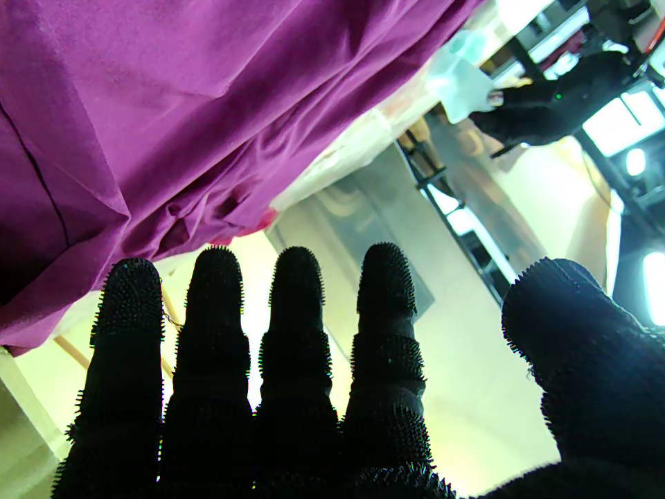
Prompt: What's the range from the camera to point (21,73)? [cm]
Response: 9 cm

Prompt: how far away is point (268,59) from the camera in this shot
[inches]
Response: 8 in

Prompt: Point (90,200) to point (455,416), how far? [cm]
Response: 96 cm

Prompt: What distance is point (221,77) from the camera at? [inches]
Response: 7 in

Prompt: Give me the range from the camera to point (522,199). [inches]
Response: 73 in

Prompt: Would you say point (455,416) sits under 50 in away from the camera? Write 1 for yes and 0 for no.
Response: 1

